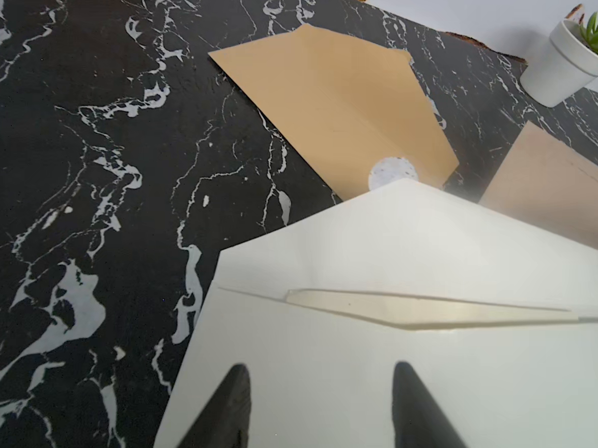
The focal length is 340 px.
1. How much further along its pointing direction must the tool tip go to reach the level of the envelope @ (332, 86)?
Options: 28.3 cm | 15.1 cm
28.3 cm
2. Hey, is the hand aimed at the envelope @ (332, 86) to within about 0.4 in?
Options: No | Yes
No
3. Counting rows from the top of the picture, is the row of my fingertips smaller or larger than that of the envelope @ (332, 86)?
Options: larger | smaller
larger
